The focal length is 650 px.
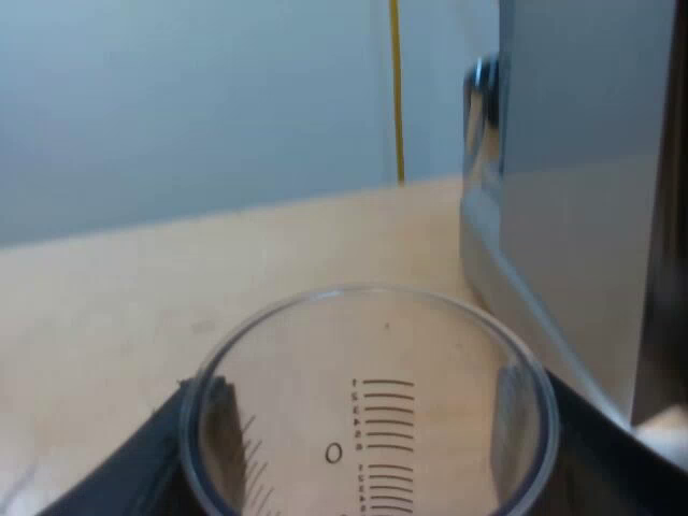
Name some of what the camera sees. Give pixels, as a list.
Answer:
- measuring glass (366, 344)

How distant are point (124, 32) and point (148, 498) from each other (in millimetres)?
905

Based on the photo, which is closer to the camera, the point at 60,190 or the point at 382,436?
the point at 382,436

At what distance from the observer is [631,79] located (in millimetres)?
171

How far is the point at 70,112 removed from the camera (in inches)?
35.64

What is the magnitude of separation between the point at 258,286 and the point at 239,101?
60.0 cm

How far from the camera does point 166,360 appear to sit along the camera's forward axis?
13.14 inches

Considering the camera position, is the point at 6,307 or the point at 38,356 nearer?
the point at 38,356

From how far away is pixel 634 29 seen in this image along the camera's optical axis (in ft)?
0.546

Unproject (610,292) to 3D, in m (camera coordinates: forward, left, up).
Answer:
(0.196, -0.077, -0.006)

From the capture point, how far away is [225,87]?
0.912 m

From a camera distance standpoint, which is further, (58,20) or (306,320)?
(58,20)

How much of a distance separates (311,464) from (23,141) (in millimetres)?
931

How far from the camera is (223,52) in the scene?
89.0 cm

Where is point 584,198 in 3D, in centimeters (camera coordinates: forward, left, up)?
(20.6, -7.3, 2.4)

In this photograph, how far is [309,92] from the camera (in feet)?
3.045

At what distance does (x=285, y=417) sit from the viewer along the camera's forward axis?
0.123 m

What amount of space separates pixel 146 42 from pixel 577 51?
0.795 metres
